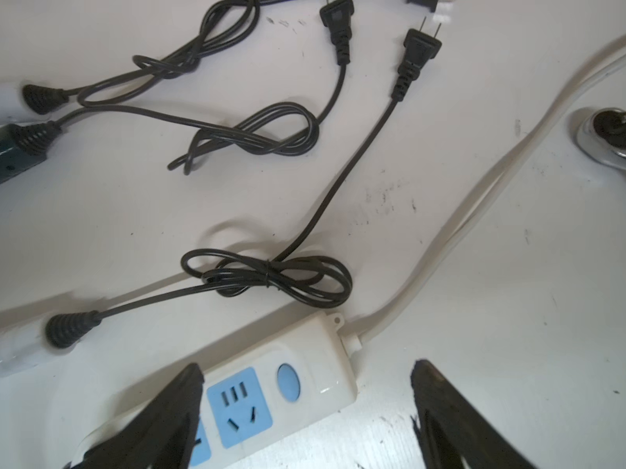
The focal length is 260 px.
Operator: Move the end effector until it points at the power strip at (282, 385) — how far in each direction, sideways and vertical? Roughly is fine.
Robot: 13 millimetres to the left, 67 millimetres down
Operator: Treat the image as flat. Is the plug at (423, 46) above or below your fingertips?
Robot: above
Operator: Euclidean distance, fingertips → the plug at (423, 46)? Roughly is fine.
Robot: approx. 236 millimetres
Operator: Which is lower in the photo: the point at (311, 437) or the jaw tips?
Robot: the point at (311, 437)
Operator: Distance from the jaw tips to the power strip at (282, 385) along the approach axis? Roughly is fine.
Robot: approx. 44 millimetres
